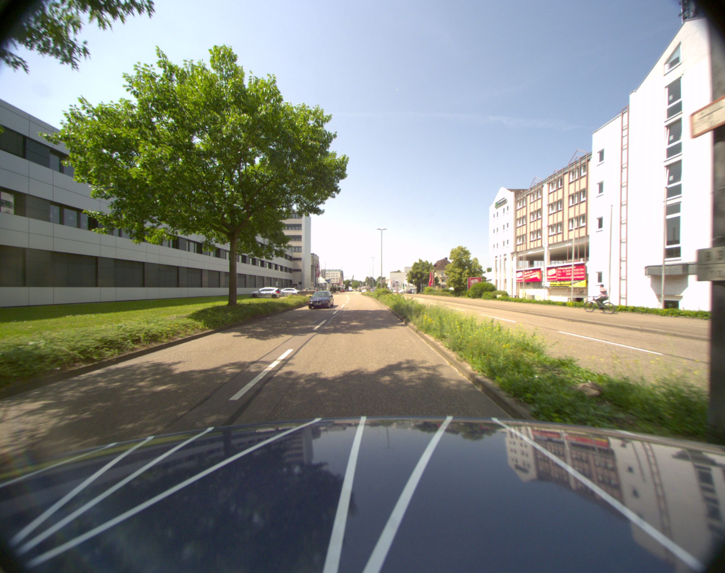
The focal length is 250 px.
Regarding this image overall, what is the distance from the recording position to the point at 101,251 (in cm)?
1861

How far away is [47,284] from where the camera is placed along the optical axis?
1555 cm

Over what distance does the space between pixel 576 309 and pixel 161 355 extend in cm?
2411

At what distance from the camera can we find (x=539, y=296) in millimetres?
36436

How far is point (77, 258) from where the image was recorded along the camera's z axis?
17.3m

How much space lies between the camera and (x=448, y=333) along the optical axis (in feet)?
22.4

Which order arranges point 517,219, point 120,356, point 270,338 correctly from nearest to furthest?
point 120,356 → point 270,338 → point 517,219

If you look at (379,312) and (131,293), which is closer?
(379,312)

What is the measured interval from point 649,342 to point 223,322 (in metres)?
15.1

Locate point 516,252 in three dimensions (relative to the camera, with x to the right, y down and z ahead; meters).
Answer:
(25.20, -6.14, 42.06)

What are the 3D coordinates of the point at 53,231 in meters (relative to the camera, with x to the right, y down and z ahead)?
(-19.17, -3.55, 15.73)

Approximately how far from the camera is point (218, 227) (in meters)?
15.2

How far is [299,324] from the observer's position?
12.1 meters

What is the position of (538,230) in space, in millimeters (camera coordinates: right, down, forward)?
(25273, -8478, 36802)

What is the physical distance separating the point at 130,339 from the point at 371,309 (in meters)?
14.2

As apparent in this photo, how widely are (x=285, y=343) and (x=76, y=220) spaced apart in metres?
27.0

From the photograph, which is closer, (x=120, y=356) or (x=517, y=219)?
(x=120, y=356)

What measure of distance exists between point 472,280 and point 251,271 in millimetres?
36673

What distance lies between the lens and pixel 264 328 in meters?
11.0

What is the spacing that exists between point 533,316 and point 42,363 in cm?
1988

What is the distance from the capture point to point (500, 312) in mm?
18536

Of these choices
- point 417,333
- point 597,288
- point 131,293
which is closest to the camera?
point 417,333

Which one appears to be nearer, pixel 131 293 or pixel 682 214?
pixel 682 214
